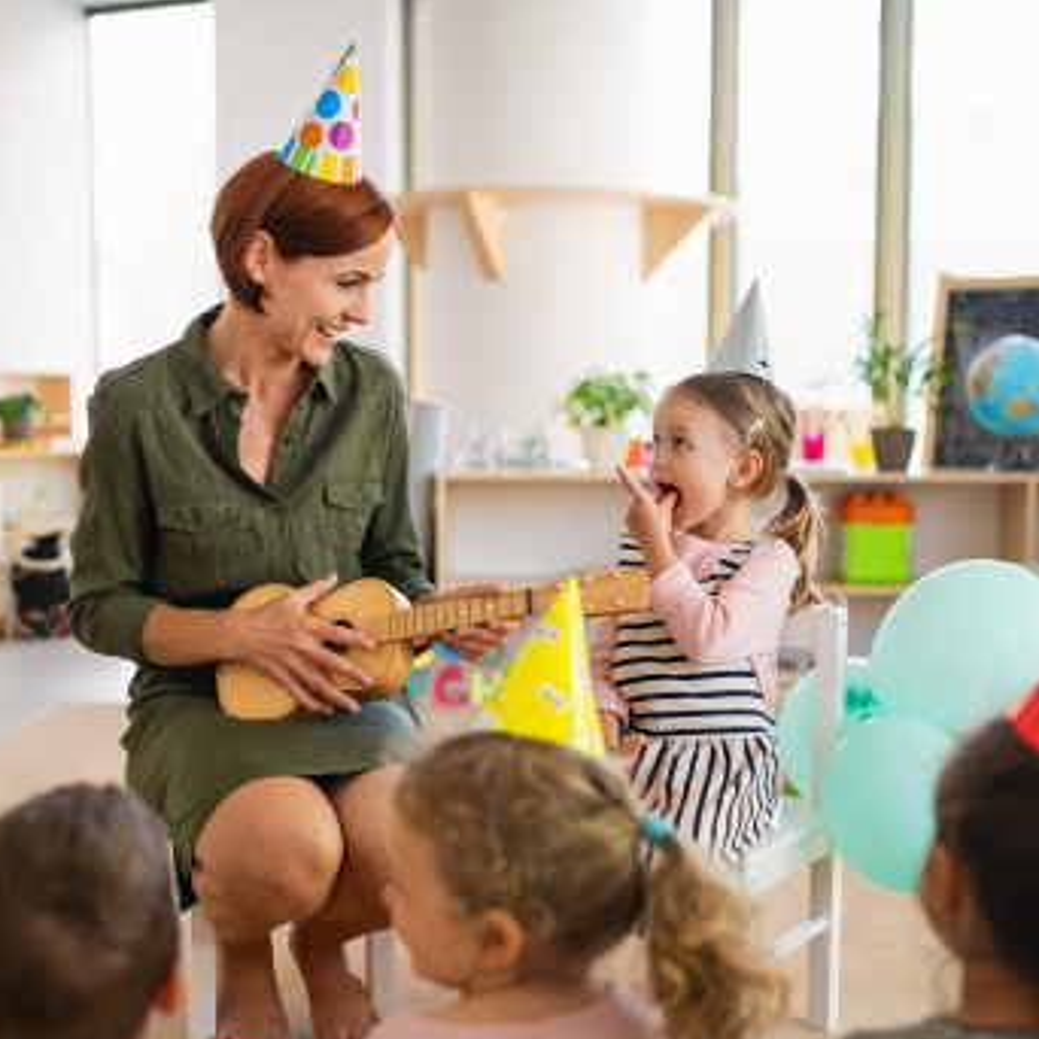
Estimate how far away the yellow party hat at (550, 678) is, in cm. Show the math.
Edge pixels: (568, 578), (596, 756)
Actual span ~ 13.8 cm
Span in the image = sqrt((596 - 568)**2 + (756 - 578)**2) = 180 px
Focal length ~ 1440 px
Distance = focal length * actual span / span in the image = 1440 * 13.8 / 180 = 110.4 cm
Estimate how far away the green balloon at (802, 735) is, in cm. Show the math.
Edge pixels: (867, 660), (783, 768)
Actual span ~ 19.1 cm
Span in the image = sqrt((867 - 783)**2 + (768 - 660)**2) = 137 px
Distance = focal length * actual span / span in the image = 1440 * 19.1 / 137 = 200.8 cm
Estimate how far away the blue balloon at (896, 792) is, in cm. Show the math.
Edge pixels: (906, 716), (868, 880)
Actual span ~ 20.0 cm
Span in the image = sqrt((906 - 868)**2 + (880 - 716)**2) = 168 px
Distance = focal length * actual span / span in the image = 1440 * 20.0 / 168 = 171.4 cm
